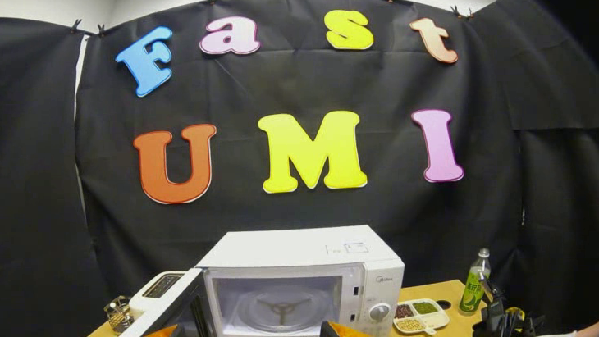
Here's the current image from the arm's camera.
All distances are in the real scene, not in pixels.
- How distant is pixel (278, 88) from pixel (228, 91)? Tell me briefly.
- 16.9cm or so.
- How far do you reckon pixel (453, 150) is from pixel (373, 237)? Tell me briefly.
- Roughly 53.1cm.
- I need to know: is pixel (373, 237) nearer the camera than pixel (162, 264) is? Return a boolean.
- True
- Is pixel (453, 150) farther from the camera than pixel (366, 299), or is it the other way around? Tell me briefly.
- Pixel (453, 150) is the more distant one.
- Could you estimate how far pixel (228, 91) is from the camera? Tell me briefly.
- It's about 84.8cm away.
- How far off is pixel (311, 160) from whoever took this picture? Tell me briefly.
- It's 85.3cm away.
- At what distance from the camera does pixel (278, 88) appear? Tell me briefly.
- Somewhere near 86.3cm.
- Estimate, in the real 3D scene, the distance from pixel (366, 299) to pixel (311, 160). Tell me briefly.
- That's roughly 53.9cm.
